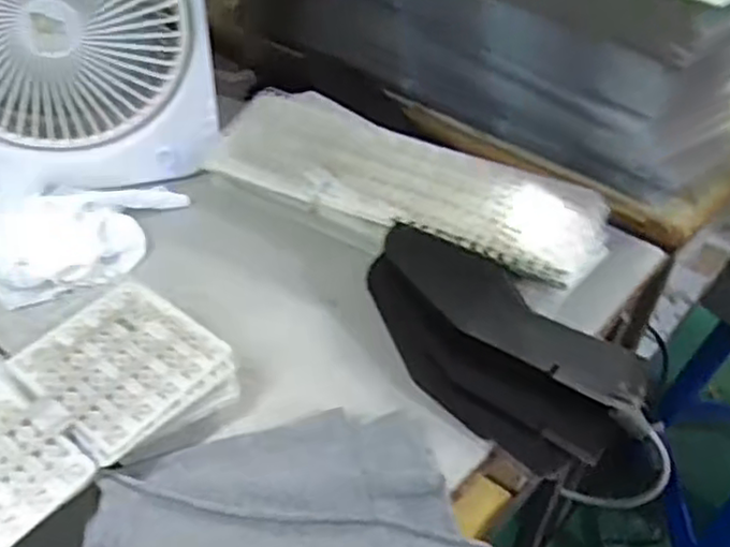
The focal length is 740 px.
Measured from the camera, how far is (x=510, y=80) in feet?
1.790

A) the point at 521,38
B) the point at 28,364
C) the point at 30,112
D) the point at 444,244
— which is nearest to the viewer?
the point at 28,364

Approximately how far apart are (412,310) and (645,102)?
20.6cm

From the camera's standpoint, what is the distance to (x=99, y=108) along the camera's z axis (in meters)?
0.492

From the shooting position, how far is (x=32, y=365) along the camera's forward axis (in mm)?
356

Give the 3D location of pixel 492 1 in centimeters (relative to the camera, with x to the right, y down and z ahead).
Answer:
(9.0, -19.2, 53.1)

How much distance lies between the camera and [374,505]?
336 mm

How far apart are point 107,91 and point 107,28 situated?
0.042 meters

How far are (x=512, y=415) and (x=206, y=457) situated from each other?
6.00 inches

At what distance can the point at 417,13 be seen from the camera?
0.573 metres

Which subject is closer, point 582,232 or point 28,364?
point 28,364

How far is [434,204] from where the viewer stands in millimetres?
444

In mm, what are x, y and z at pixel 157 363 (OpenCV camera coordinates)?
(-104, 45, 366)

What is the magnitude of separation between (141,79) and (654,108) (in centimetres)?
33.1

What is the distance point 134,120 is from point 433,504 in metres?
0.328

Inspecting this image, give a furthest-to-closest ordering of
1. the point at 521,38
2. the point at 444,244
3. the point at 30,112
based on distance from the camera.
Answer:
the point at 521,38, the point at 30,112, the point at 444,244

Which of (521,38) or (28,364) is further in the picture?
(521,38)

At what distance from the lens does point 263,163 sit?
496 mm

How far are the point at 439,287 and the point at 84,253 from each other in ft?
0.736

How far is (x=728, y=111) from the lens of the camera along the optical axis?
532 millimetres

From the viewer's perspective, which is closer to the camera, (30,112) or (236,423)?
(236,423)

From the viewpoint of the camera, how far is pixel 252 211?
51.0 cm

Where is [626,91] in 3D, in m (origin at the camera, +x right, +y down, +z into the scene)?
(0.165, -0.115, 0.481)
